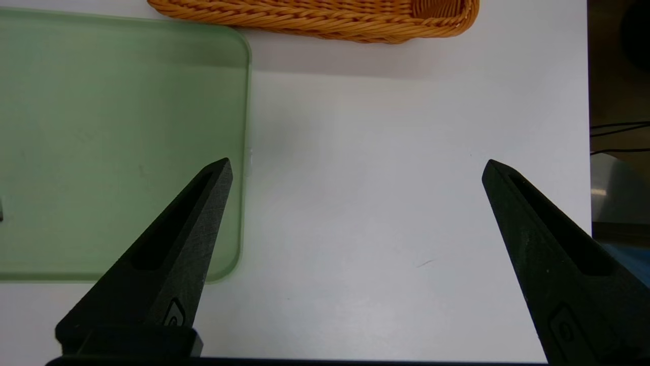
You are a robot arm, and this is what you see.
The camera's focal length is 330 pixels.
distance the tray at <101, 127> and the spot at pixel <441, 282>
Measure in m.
Estimated: 0.396 m.
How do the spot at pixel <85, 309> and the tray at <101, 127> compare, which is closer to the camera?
The spot at pixel <85, 309>, I think.
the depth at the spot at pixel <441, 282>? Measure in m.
It's 0.362 m away.
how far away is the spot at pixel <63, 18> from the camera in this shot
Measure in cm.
About 33.9 cm.
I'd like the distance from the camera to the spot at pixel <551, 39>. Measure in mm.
I'd estimate 400 mm.
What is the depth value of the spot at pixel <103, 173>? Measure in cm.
Around 33.4 cm.
